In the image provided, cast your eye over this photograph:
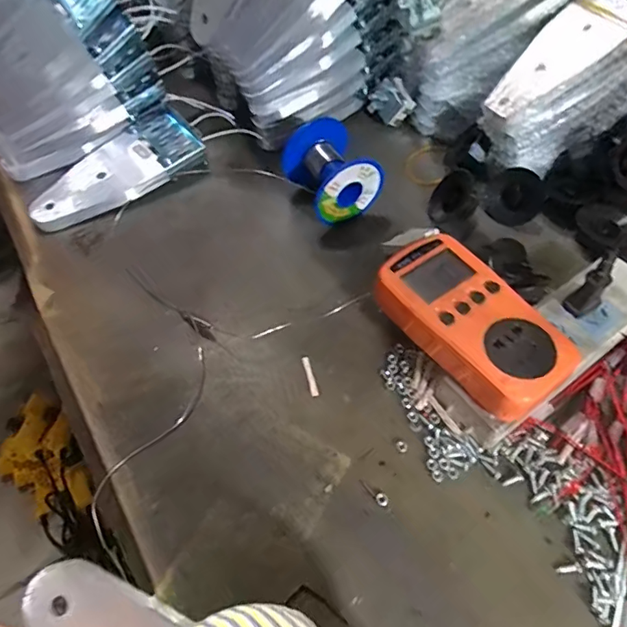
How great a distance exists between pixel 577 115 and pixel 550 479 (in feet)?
0.989

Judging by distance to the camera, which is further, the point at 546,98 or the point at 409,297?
the point at 546,98

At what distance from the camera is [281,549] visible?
296 millimetres

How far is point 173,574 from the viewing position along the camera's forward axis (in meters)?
0.286

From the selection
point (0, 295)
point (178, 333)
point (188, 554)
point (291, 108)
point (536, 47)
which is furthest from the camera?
point (0, 295)

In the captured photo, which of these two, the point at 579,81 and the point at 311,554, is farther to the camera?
the point at 579,81

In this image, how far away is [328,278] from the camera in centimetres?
40.9

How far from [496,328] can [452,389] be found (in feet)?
0.159

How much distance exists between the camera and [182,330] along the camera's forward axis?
0.371 meters

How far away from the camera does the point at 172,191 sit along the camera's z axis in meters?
0.456

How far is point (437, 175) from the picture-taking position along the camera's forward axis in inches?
18.69

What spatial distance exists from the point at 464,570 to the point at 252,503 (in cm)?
13.2

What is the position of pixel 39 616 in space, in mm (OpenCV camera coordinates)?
(-127, 141, 229)

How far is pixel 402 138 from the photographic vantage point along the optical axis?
0.514 meters

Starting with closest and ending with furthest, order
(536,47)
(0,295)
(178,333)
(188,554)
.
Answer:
(188,554), (178,333), (536,47), (0,295)

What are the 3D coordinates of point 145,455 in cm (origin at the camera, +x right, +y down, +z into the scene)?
(-11.1, 9.4, 32.4)

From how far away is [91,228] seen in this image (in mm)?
431

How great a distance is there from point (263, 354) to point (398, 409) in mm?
106

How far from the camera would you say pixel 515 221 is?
435mm

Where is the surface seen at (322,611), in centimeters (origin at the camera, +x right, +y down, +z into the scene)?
(0.5, 16.9, 28.0)

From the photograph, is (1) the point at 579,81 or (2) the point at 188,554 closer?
(2) the point at 188,554

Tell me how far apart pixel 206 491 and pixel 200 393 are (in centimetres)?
6.9

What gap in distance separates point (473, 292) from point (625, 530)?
17.0 centimetres
